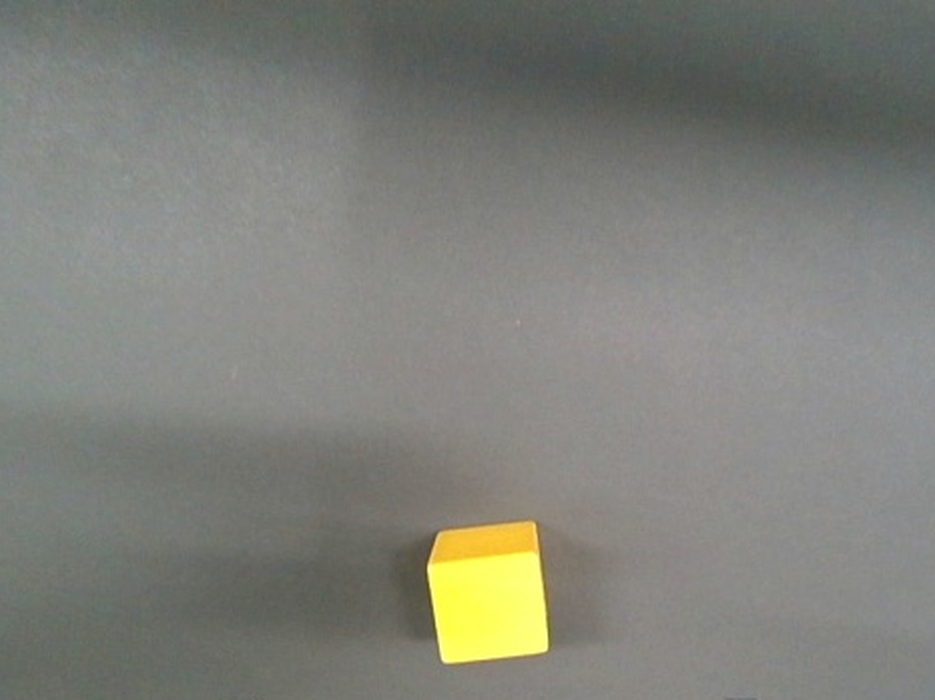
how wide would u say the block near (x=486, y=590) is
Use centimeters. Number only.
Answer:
5.2
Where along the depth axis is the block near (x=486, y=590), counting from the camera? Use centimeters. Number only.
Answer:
35.0
